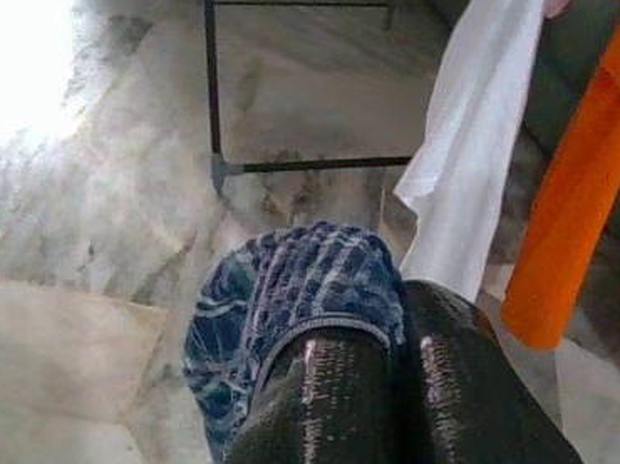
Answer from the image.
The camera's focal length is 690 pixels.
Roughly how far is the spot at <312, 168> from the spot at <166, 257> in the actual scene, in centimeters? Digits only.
30.1
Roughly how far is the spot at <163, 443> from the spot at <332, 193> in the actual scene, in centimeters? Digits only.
50.9
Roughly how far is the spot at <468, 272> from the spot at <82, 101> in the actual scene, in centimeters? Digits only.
86.2
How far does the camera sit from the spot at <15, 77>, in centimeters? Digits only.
129.8
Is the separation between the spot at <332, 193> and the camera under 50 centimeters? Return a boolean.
False
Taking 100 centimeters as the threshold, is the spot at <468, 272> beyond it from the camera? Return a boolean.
False
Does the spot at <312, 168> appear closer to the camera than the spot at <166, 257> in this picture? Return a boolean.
False
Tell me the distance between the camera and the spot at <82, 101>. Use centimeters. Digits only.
126.2
